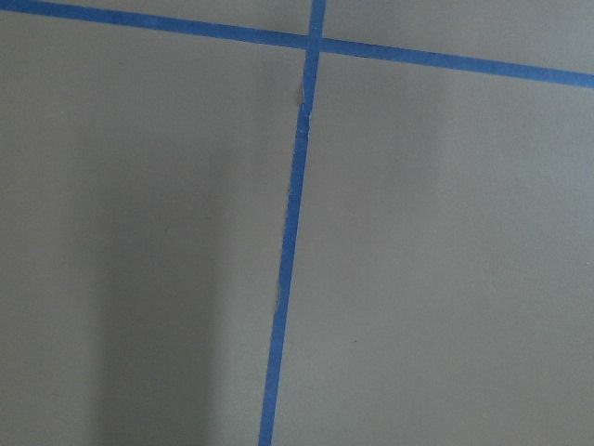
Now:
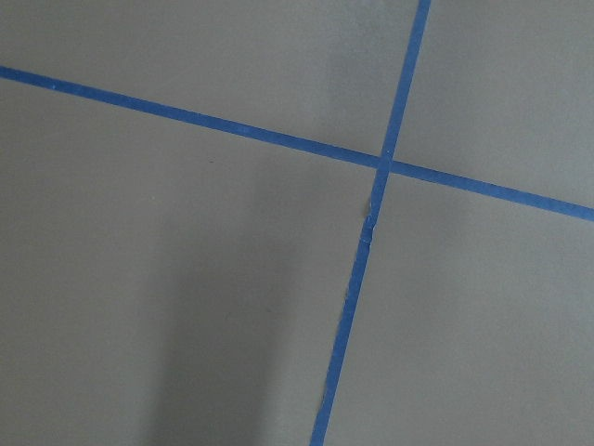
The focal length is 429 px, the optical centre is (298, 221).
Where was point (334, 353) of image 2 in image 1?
[284, 252]
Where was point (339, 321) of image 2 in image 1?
[284, 220]
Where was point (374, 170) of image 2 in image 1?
[303, 51]
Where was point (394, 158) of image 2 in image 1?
[324, 35]
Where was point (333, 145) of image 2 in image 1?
[254, 28]
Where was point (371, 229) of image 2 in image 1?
[307, 117]
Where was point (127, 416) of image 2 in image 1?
[77, 346]
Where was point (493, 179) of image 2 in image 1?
[431, 47]
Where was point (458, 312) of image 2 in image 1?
[407, 194]
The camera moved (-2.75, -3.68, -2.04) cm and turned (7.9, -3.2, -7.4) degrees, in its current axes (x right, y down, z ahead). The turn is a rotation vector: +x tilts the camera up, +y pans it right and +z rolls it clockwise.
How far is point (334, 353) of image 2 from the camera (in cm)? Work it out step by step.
Same point in image 1: (284, 252)
Lens distortion: small
Without the rotation = (284, 252) rotated by (-7.9, 3.2, 7.4) degrees = (300, 312)
Parallax in y = 312 - 353 = -41 px
Pixels from centre = 312 - 221 = 91 px
Depth = (focal length * move down - pixels from centre * move ahead) / parallax = (429 * (-3.68) - 91 * (-2.04)) / (-41) = (-1578.72 - (-185.64)) / (-41) = -1393.08 / (-41) = 34.0 cm
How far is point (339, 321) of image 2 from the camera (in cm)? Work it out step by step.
Same point in image 1: (284, 220)
Lens distortion: small
Without the rotation = (284, 220) rotated by (-7.9, 3.2, 7.4) degrees = (304, 279)
Parallax in y = 279 - 321 = -42 px
Pixels from centre = 279 - 221 = 58 px
Depth = (focal length * move down - pixels from centre * move ahead) / parallax = (429 * (-3.68) - 58 * (-2.04)) / (-42) = (-1578.72 - (-118.32)) / (-42) = -1460.4 / (-42) = 34.8 cm
